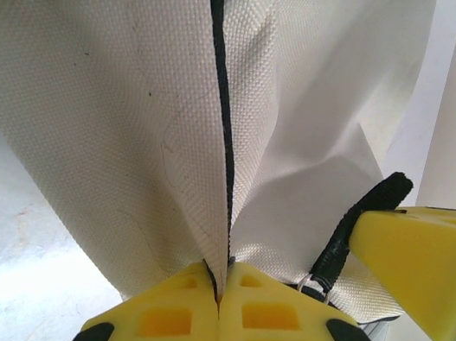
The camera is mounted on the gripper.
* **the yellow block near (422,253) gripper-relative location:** Right 5.9 centimetres, up 0.5 centimetres, forward 0.7 centimetres.
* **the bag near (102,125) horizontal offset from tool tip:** Left 3.3 centimetres.
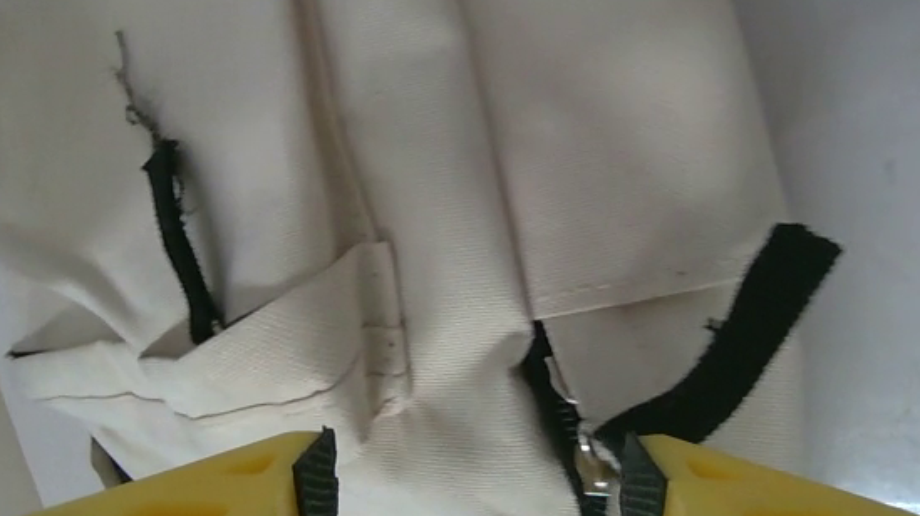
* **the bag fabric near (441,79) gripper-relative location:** Left 0.8 centimetres, up 4.0 centimetres, forward 6.3 centimetres.
